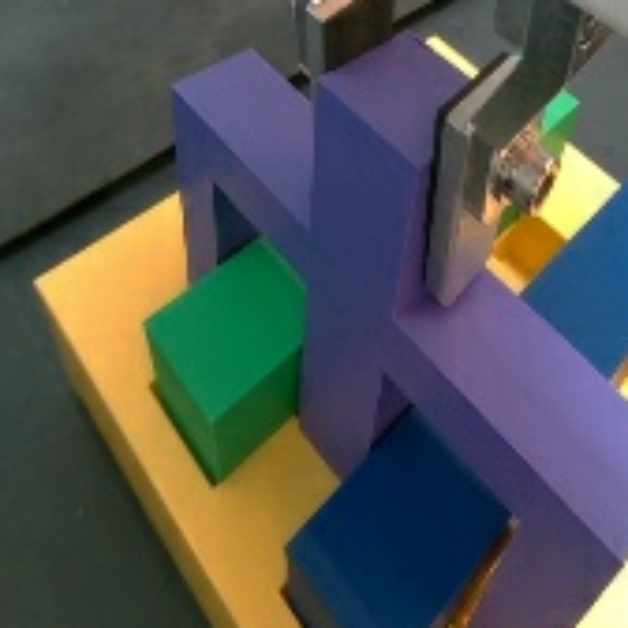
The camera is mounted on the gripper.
Looking through the camera, point (241, 304) is about 19.4 centimeters away.
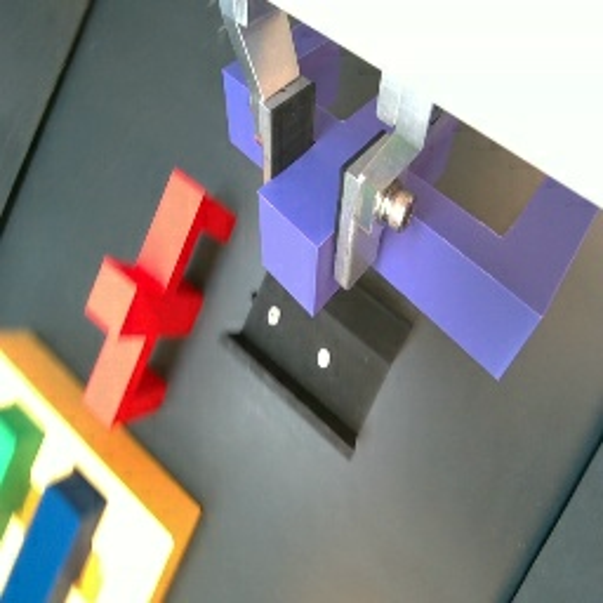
Looking through the camera, point (323, 208) is about 14.1 centimeters away.
